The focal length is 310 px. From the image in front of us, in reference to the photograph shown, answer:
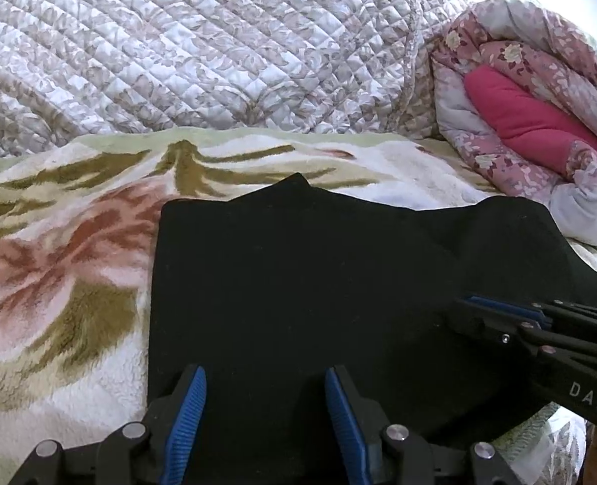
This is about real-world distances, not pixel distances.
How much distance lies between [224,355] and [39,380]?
9.5 cm

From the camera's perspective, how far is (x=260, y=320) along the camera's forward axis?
0.138 meters

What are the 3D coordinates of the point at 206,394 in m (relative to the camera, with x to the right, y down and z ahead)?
(-0.035, 0.059, 0.106)

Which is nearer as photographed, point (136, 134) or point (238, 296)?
point (238, 296)

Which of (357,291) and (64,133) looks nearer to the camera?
(357,291)

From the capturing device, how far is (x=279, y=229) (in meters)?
0.194

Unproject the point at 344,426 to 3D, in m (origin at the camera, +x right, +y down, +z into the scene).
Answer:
(0.016, 0.057, 0.084)

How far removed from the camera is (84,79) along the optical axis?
338 millimetres

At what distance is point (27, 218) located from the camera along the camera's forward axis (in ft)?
0.659

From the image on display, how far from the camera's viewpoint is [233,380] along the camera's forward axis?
113 mm

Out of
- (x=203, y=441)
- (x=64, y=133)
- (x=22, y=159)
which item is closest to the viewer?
(x=203, y=441)

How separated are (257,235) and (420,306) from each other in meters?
0.105

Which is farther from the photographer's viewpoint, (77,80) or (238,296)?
(77,80)

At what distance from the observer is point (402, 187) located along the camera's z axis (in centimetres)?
33.0

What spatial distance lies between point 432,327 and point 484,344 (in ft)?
0.107

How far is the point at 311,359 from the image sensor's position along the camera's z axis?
4.95 inches

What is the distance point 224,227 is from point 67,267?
0.369 ft

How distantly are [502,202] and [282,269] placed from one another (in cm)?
25.6

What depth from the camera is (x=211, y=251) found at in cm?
16.9

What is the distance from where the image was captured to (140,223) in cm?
20.6

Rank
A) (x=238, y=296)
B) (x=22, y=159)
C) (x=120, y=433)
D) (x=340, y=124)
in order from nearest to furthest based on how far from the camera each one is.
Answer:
(x=120, y=433)
(x=238, y=296)
(x=22, y=159)
(x=340, y=124)

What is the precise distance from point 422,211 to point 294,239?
5.41 inches

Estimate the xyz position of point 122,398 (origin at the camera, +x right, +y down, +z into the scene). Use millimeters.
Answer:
(-73, 64, 101)
